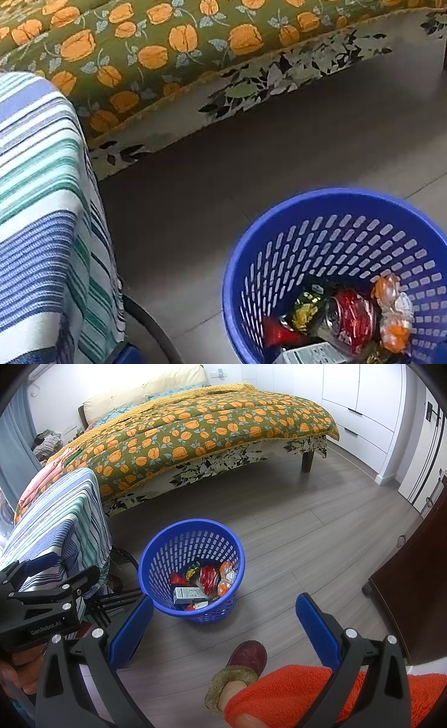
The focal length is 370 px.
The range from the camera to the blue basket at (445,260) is 34.2cm.
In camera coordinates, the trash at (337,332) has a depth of 45.0cm.
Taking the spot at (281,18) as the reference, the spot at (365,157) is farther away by 27.3cm.
